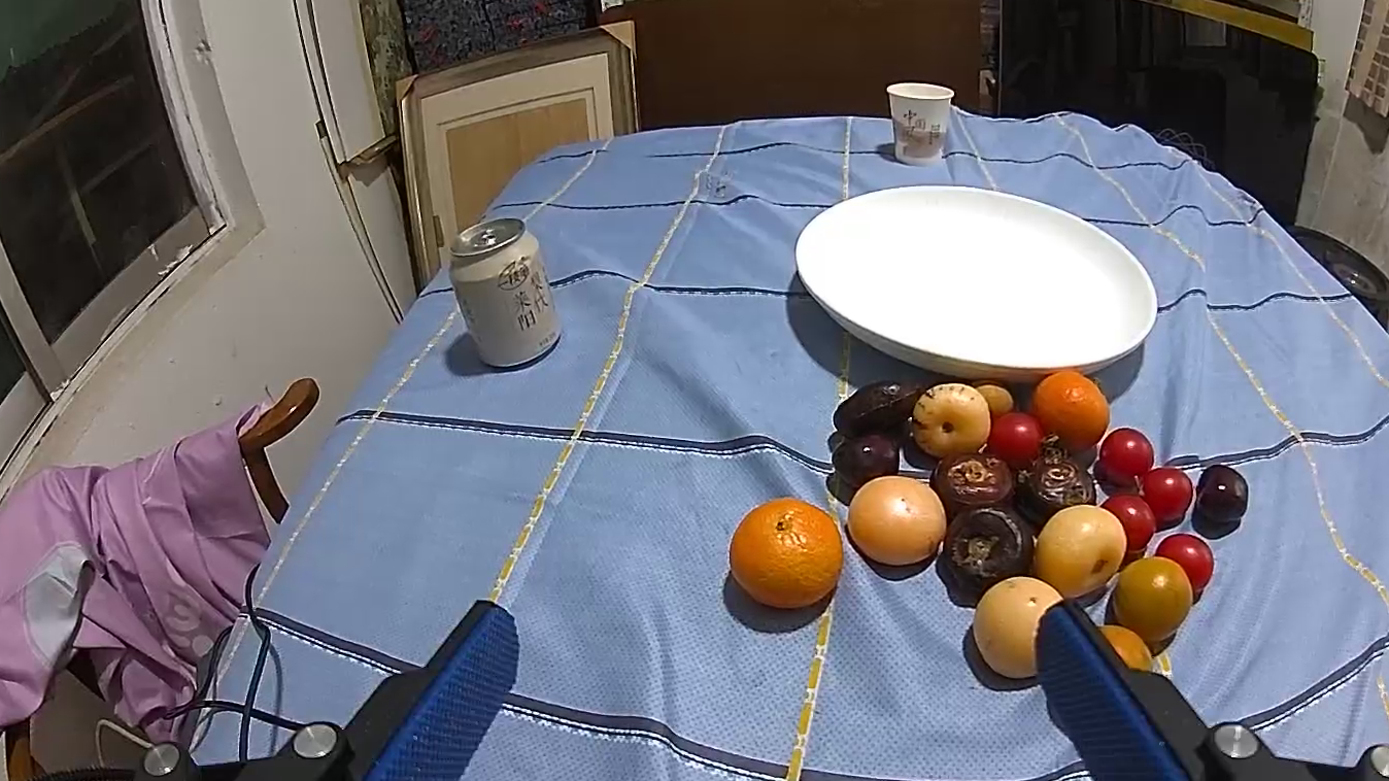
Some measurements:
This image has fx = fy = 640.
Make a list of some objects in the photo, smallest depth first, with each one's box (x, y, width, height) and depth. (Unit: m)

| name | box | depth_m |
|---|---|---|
| pale yellow round fruit | [1100, 624, 52, 48] | 0.201 |
| pale yellow round fruit | [973, 577, 87, 102] | 0.223 |
| pale yellow round fruit | [1032, 505, 94, 94] | 0.241 |
| red cherry tomato | [1154, 534, 61, 61] | 0.242 |
| red cherry tomato | [1103, 494, 54, 59] | 0.258 |
| pale yellow round fruit | [847, 476, 100, 91] | 0.269 |
| red cherry tomato | [1141, 468, 53, 60] | 0.270 |
| red cherry tomato | [1097, 429, 58, 59] | 0.291 |
| red cherry tomato | [986, 412, 58, 57] | 0.305 |
| pale yellow round fruit | [912, 383, 80, 76] | 0.308 |
| white beverage can | [450, 218, 111, 150] | 0.367 |
| white oval plate | [795, 185, 361, 195] | 0.442 |
| white paper cup | [887, 82, 66, 83] | 0.596 |
| wooden picture frame | [399, 24, 239, 262] | 1.315 |

